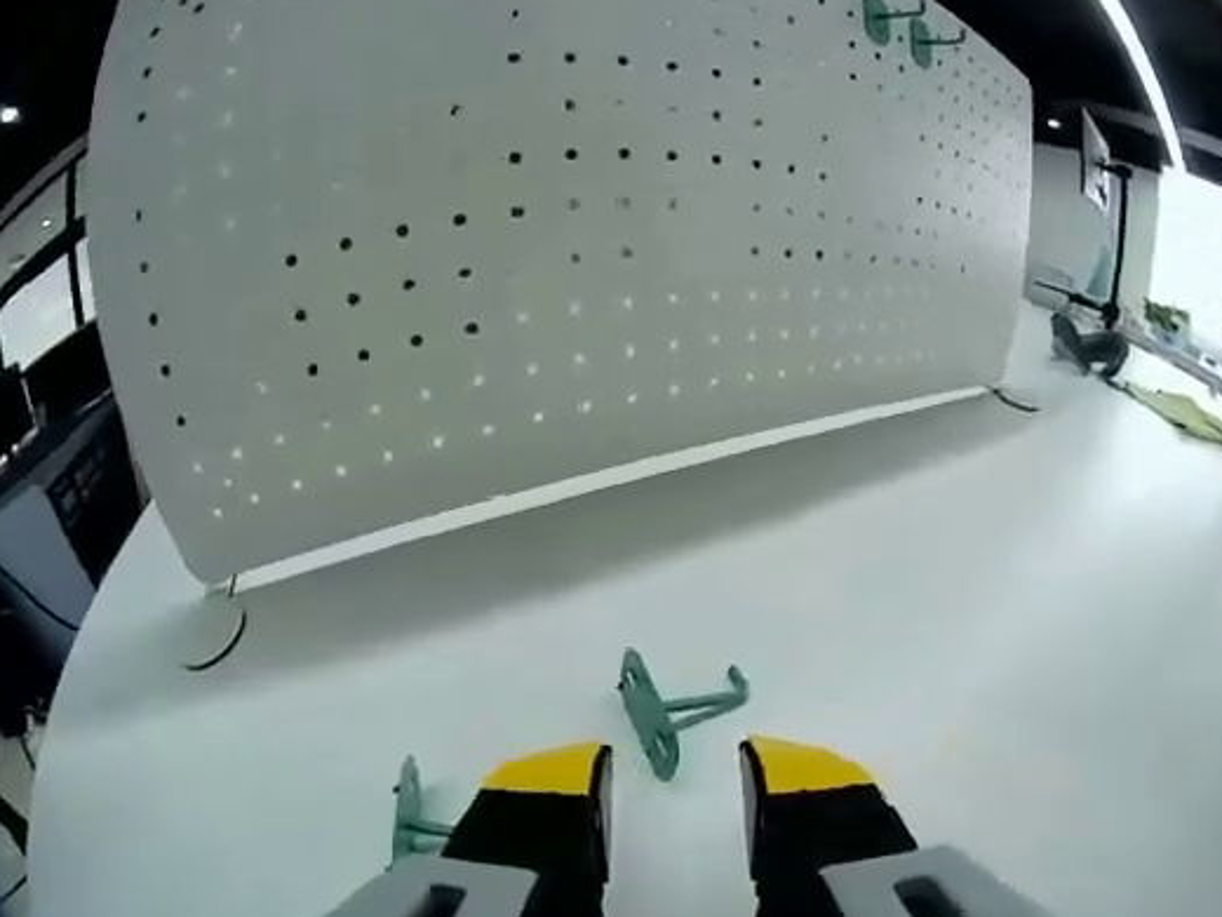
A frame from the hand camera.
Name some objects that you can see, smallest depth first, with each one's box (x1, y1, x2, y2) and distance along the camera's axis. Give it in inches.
1. green hook: [390, 757, 454, 865], 4.2 in
2. green hook: [618, 649, 750, 781], 5.5 in

